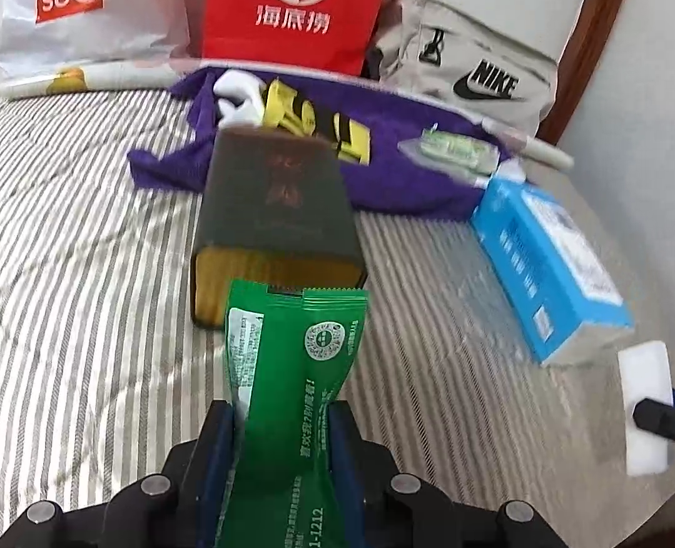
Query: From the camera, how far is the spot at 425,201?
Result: ~31.2 cm
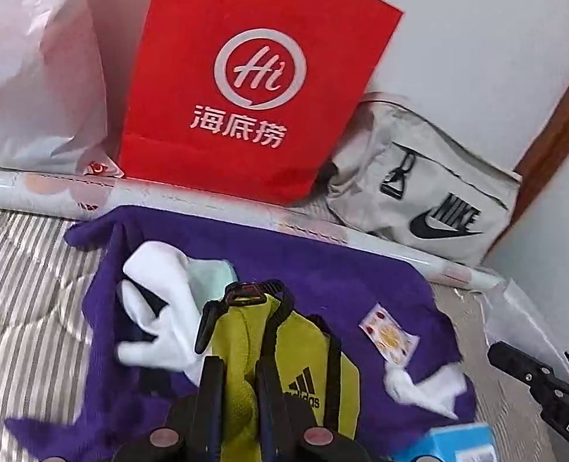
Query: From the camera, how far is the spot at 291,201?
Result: ~44.4 cm
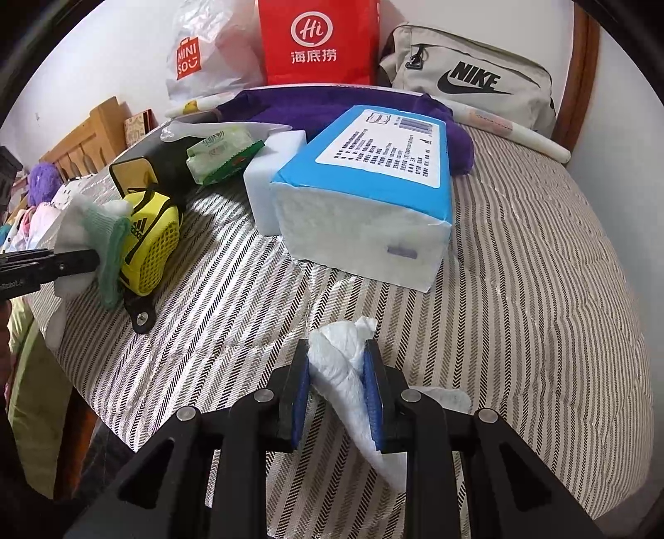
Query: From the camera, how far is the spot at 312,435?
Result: ~10.6 cm
